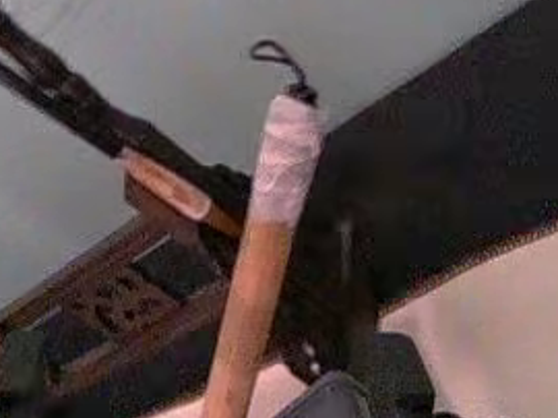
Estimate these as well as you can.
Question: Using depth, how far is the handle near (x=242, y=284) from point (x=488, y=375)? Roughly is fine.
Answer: About 11 cm.

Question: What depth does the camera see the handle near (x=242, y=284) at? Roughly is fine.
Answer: About 23 cm.

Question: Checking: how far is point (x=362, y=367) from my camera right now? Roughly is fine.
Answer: About 33 cm.

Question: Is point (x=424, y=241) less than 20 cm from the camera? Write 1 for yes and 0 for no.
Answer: 0

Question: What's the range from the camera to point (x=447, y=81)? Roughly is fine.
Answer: About 42 cm.

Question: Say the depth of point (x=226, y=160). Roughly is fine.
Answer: About 51 cm.

